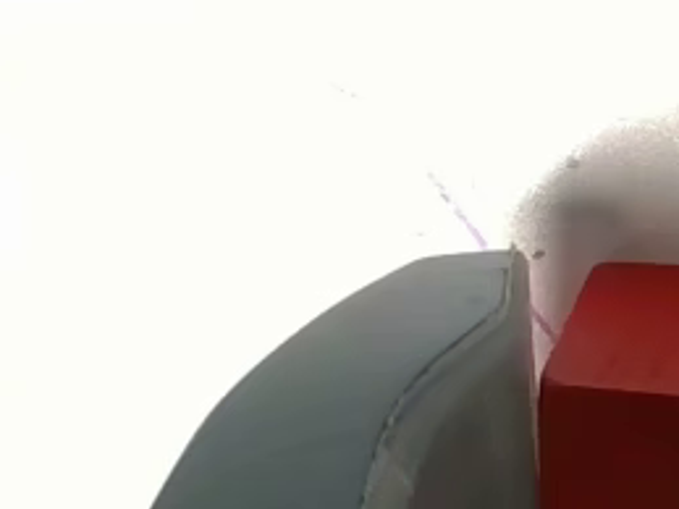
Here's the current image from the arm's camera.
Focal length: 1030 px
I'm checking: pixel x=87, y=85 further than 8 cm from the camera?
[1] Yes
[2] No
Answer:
1
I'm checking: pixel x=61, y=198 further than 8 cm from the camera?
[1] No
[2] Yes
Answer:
2
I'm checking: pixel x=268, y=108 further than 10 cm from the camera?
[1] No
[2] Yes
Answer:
2
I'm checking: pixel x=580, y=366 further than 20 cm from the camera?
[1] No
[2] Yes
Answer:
1
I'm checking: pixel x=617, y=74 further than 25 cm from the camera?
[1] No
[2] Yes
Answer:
1
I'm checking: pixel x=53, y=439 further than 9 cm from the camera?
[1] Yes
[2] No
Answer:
1
